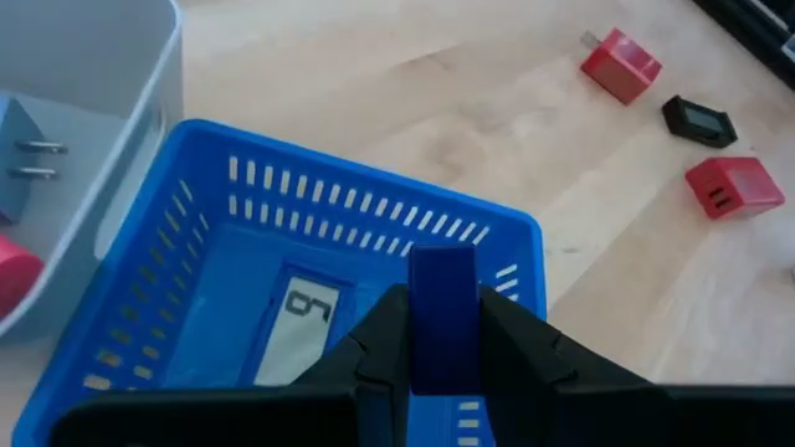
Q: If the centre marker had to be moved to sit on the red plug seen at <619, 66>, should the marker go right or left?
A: right
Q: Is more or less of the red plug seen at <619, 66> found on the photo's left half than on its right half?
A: less
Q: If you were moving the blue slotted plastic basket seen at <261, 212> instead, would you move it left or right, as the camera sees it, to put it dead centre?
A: right
